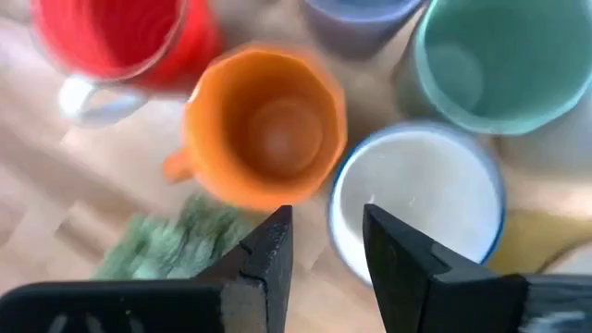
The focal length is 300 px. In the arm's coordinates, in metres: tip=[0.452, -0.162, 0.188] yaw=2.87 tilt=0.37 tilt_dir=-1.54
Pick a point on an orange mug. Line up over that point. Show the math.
Orange mug: pixel (265, 128)
Going straight down, the gripper lands at: (333, 183)
Gap right in the picture: about -0.056 m
Gap up in the picture: about 0.050 m
Picture right, in the arm's axes = (cos(yaw), sin(yaw)) = (cos(2.87), sin(2.87)) = (-0.963, 0.268)
Picture up, in the arm's axes = (-sin(yaw), cos(yaw)) = (-0.268, -0.963)
Move = gap right * picture right + gap up * picture up = -0.056 * (-0.963, 0.268) + 0.050 * (-0.268, -0.963) = (0.041, -0.063) m
Goal = tip + move = (0.452, -0.162) + (0.041, -0.063) = (0.493, -0.225) m
Distance to move = sqrt(0.041^2 + (-0.063)^2) = 0.075 m
Lined up before moving (within 0.02 m)? 0.075 >= 0.02, so no
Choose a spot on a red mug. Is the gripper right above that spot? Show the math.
Red mug: pixel (93, 40)
Going straight down, the gripper lands at: (333, 183)
Gap right in the picture: about -0.139 m
Gap up in the picture: about 0.092 m
Picture right, in the arm's axes = (cos(yaw), sin(yaw)) = (cos(2.87), sin(2.87)) = (-0.963, 0.268)
Picture up, in the arm's axes = (-sin(yaw), cos(yaw)) = (-0.268, -0.963)
Move = gap right * picture right + gap up * picture up = -0.139 * (-0.963, 0.268) + 0.092 * (-0.268, -0.963) = (0.109, -0.126) m
Goal = tip + move = (0.452, -0.162) + (0.109, -0.126) = (0.561, -0.288) m
Distance to move = sqrt(0.109^2 + (-0.126)^2) = 0.167 m
Lined up (within 0.02 m)? 0.167 >= 0.02, so no
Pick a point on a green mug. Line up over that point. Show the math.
Green mug: pixel (494, 69)
Going straight down, the gripper lands at: (333, 183)
Gap right in the picture: about 0.117 m
Gap up in the picture: about 0.089 m
Picture right, in the arm's axes = (cos(yaw), sin(yaw)) = (cos(2.87), sin(2.87)) = (-0.963, 0.268)
Picture up, in the arm's axes = (-sin(yaw), cos(yaw)) = (-0.268, -0.963)
Move = gap right * picture right + gap up * picture up = 0.117 * (-0.963, 0.268) + 0.089 * (-0.268, -0.963) = (-0.137, -0.054) m
Goal = tip + move = (0.452, -0.162) + (-0.137, -0.054) = (0.315, -0.216) m
Distance to move = sqrt((-0.137)^2 + (-0.054)^2) = 0.147 m
Lined up before moving (within 0.02 m)? 0.147 >= 0.02, so no
